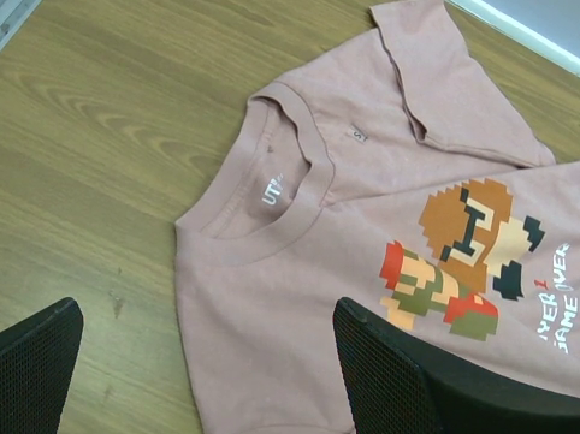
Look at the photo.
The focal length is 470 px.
**How far away along the pointing direction is the dusty-pink t-shirt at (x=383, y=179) from the gripper fingertips? Roughly is fine. Answer in a sentence.**
The along-axis distance from the fingertips to the dusty-pink t-shirt works out to 22 cm.

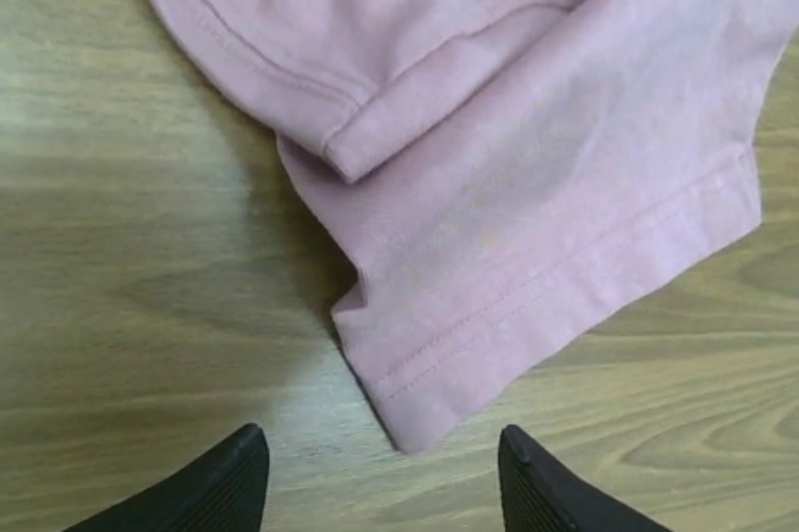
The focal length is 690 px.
**How far away along the pointing direction is the pink cloth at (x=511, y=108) from the gripper fingertips? Roughly is fine. Answer in a sentence.**
The along-axis distance from the fingertips to the pink cloth works out to 6 cm.

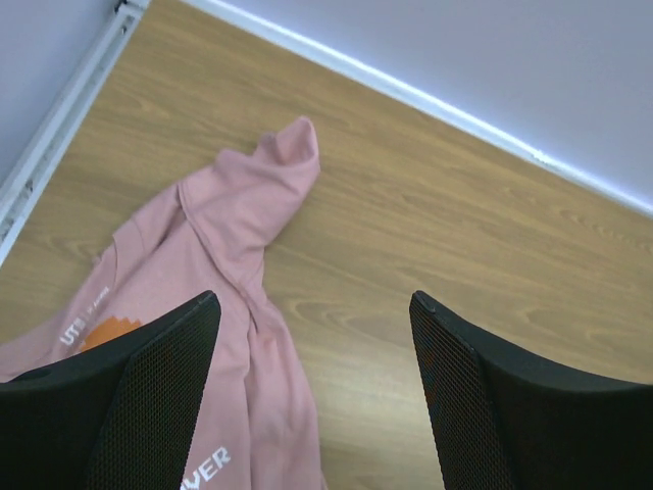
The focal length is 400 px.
**How far away along the pointing direction is the pink cloth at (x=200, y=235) from the gripper fingertips? Roughly is fine. Answer in a sentence.**
The along-axis distance from the fingertips to the pink cloth works out to 17 cm.

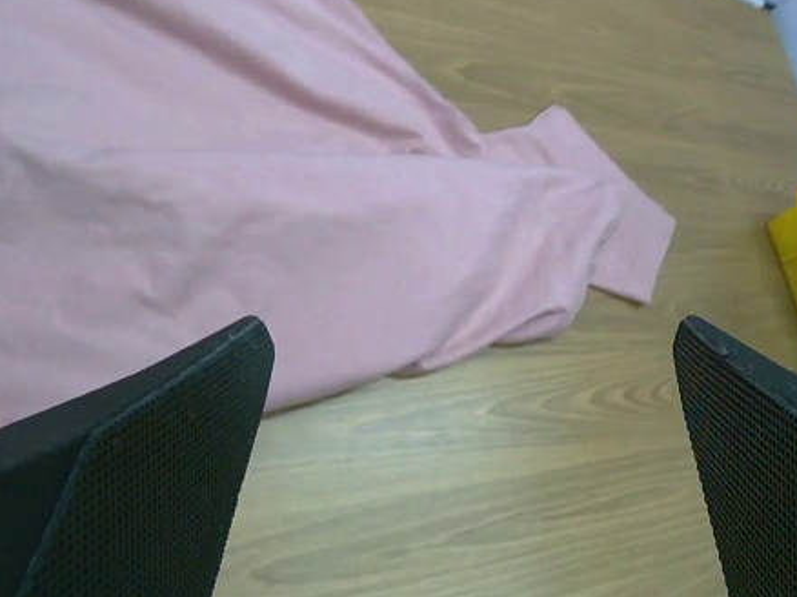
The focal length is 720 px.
**How far away along the pointing direction is the pink cloth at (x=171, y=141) from the gripper fingertips? Roughly is fine. Answer in a sentence.**
The along-axis distance from the fingertips to the pink cloth works out to 24 cm.

